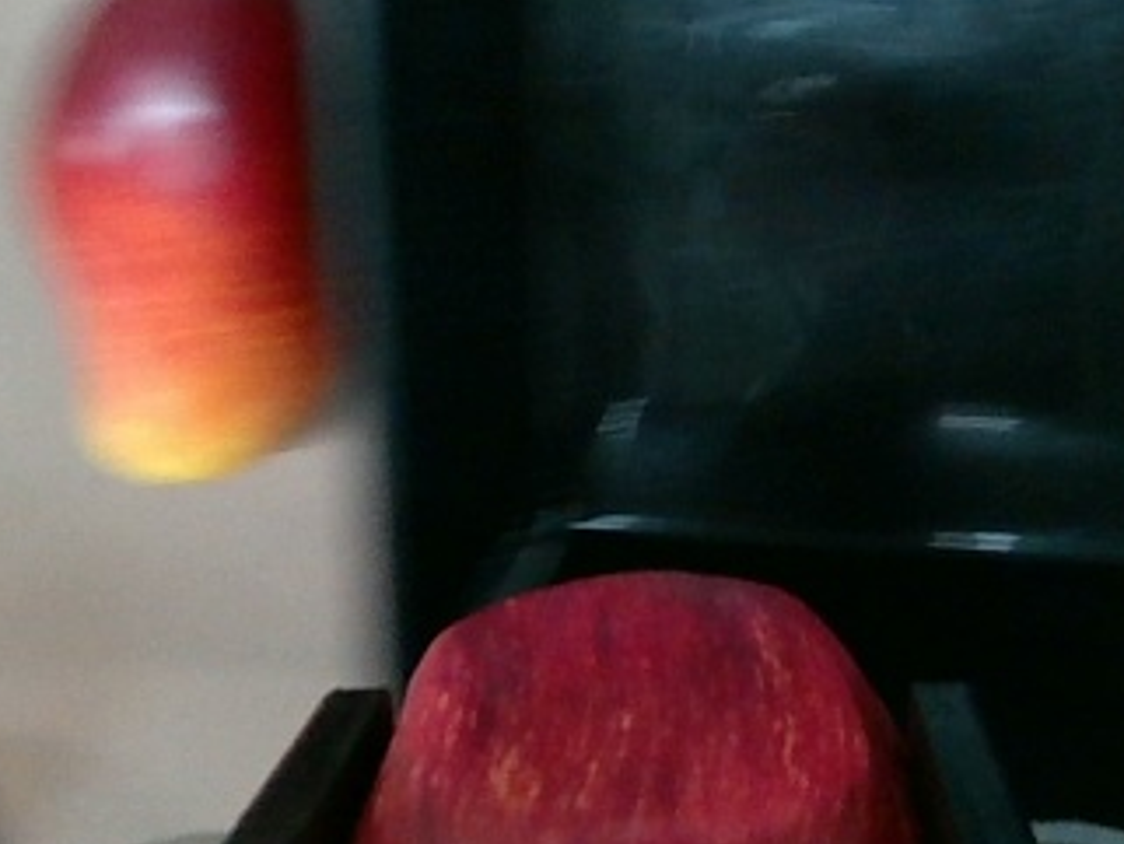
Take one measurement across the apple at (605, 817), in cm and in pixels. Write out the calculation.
Physical span ≈ 5.4 cm
Edges: (362, 817), (922, 817)
Span in the image = 922 - 362 = 560 px
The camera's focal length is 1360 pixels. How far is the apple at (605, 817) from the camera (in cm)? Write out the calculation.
Depth = focal length · physical span / span in the image = 1360 · 5.4 / 560 = 13.1 cm
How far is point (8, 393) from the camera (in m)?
0.346
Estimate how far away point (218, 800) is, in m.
0.375
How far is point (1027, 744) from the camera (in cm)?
27.6
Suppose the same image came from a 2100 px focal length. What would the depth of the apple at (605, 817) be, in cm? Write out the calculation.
Depth = focal length · physical span / span in the image = 2100 · 5.4 / 560 = 20.2 cm
